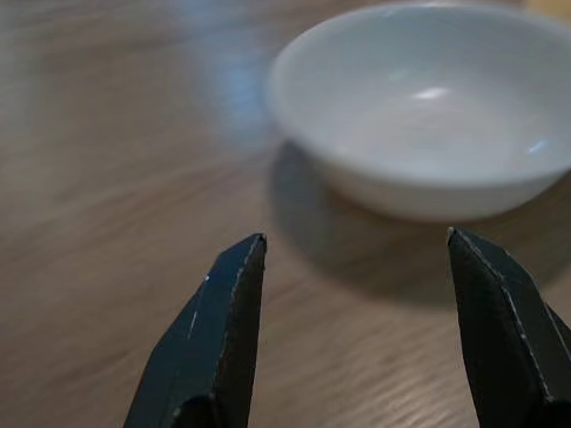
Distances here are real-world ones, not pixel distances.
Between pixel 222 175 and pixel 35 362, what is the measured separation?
11.1cm

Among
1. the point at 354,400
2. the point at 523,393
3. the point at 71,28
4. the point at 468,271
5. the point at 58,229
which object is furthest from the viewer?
the point at 71,28

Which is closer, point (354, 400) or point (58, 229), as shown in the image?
point (354, 400)

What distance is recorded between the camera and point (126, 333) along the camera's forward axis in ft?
0.614

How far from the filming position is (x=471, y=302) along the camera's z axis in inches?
3.63

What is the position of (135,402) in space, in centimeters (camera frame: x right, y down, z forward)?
(-2.1, 2.6, 7.0)

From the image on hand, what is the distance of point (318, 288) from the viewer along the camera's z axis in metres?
0.188

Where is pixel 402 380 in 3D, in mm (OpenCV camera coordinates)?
(39, 55, 159)

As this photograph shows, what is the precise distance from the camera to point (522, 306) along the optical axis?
75 mm

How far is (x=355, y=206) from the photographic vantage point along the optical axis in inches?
8.41

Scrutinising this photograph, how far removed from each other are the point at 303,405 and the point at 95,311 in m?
0.092

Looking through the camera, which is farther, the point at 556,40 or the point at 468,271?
the point at 556,40

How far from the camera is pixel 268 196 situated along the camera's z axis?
0.747 ft

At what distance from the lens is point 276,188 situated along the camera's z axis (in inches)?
9.08

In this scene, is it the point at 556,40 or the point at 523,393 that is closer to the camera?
the point at 523,393

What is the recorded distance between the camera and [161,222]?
0.738 feet

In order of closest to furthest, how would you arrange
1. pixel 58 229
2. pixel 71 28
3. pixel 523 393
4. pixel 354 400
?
pixel 523 393 < pixel 354 400 < pixel 58 229 < pixel 71 28

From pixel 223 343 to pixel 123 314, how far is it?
0.133m

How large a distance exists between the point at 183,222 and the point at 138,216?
0.023 meters

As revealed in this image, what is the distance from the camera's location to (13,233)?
23.1cm

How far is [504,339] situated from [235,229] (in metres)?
0.152

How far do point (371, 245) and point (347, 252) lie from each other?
0.011 m

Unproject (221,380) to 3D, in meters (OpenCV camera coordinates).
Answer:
(-0.009, 0.023, 0.069)
